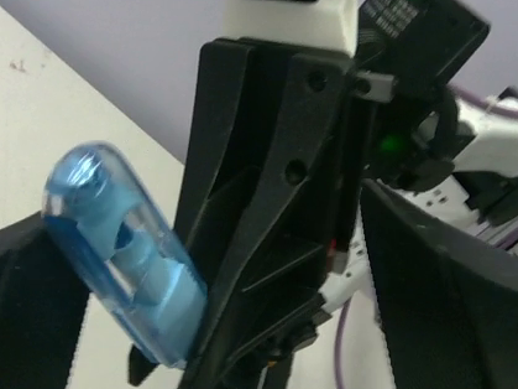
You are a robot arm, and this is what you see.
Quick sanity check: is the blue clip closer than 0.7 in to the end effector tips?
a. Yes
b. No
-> b. No
